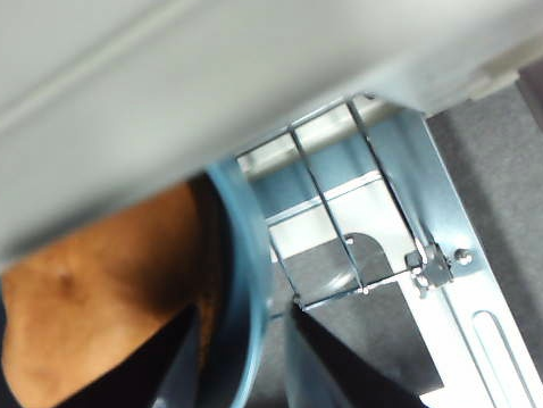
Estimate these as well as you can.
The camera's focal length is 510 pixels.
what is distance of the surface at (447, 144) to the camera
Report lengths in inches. About 9.1 in
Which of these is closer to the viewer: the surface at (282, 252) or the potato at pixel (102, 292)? The potato at pixel (102, 292)
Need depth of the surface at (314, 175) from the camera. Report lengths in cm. About 21.1 cm
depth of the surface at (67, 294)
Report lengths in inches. About 5.0 in
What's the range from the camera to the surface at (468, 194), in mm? About 230 mm
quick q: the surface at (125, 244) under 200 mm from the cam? Yes
